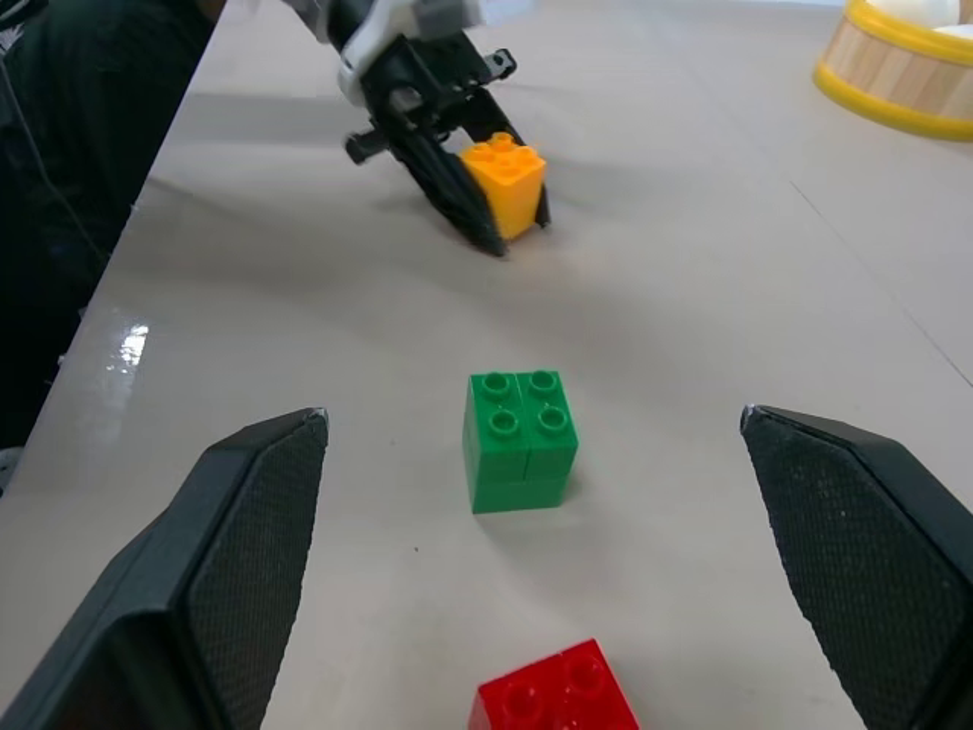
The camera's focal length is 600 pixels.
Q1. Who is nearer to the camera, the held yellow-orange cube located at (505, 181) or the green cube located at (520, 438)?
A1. the green cube

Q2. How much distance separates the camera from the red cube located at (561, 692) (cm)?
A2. approximately 12 cm

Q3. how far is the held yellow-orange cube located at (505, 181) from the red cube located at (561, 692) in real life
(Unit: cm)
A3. approximately 21 cm

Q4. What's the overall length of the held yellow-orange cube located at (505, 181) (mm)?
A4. approximately 45 mm

